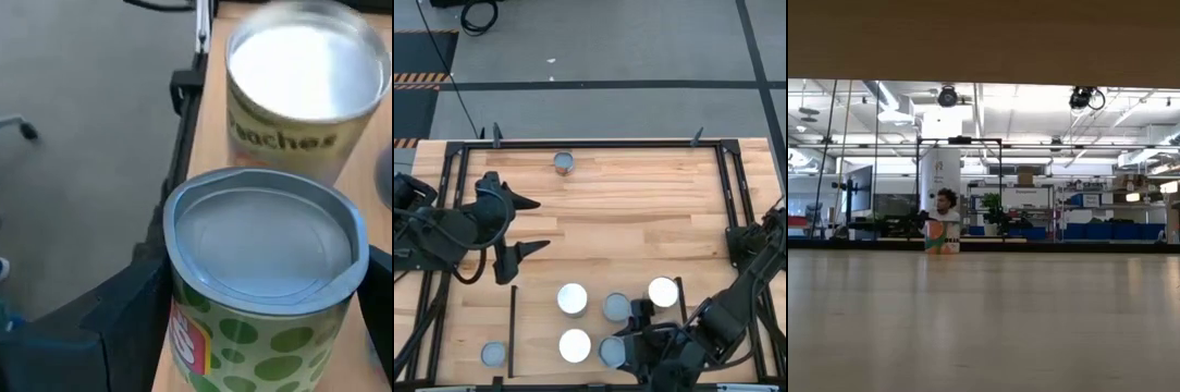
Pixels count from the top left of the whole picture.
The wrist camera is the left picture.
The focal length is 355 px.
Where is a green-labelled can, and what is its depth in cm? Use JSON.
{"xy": [262, 235], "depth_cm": 10.9}
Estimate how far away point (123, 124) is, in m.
1.44
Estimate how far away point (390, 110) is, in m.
0.25
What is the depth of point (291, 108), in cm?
13.0
